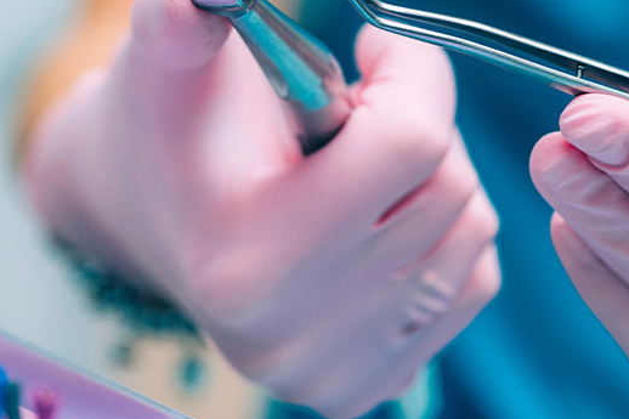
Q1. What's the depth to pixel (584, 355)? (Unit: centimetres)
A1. 23.8 cm

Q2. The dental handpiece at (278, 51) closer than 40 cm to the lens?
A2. yes

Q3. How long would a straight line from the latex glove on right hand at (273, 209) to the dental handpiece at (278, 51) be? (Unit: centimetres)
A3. 4.6 cm

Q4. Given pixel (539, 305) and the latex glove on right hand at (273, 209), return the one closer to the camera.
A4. the latex glove on right hand at (273, 209)

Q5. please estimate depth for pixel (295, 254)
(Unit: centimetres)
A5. 19.4 cm

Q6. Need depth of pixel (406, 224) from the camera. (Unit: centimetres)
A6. 19.9 cm

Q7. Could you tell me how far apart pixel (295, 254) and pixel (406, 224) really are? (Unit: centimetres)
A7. 2.6 cm

